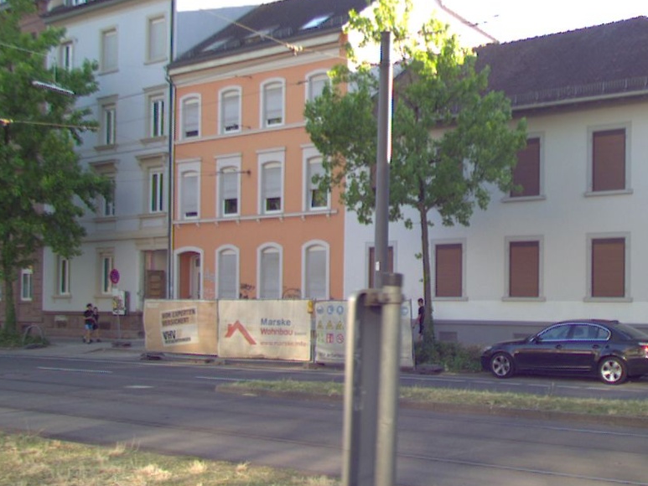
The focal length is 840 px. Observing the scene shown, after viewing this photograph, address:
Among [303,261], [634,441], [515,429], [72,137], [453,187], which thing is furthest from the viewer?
[72,137]

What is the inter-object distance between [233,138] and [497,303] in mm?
13634

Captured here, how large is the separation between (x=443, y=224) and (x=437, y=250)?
877 mm

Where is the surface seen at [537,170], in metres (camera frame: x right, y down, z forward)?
(6.88, -2.27, 26.49)

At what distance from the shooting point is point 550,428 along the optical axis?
11317mm

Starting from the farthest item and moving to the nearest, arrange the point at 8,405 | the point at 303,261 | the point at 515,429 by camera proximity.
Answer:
the point at 303,261, the point at 8,405, the point at 515,429

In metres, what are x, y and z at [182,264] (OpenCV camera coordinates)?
(-6.02, 0.94, 36.90)

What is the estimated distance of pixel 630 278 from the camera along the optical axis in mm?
24239

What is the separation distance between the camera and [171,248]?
121ft

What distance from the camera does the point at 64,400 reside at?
15.8m

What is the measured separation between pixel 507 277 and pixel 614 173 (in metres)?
4.68

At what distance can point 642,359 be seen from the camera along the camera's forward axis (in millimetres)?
18525

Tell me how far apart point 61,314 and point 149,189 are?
7943mm

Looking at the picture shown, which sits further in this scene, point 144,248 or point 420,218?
point 144,248

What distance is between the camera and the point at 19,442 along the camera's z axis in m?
9.62

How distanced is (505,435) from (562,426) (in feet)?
4.03

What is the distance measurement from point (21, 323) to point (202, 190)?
13.8 metres

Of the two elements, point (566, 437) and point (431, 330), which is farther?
point (431, 330)

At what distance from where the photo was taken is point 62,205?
112 ft

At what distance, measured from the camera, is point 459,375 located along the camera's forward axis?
71.6 ft

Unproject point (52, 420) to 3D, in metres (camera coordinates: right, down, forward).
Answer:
(-3.99, 2.57, 12.79)

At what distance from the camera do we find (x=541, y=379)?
21286 millimetres

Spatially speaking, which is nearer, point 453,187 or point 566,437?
point 566,437
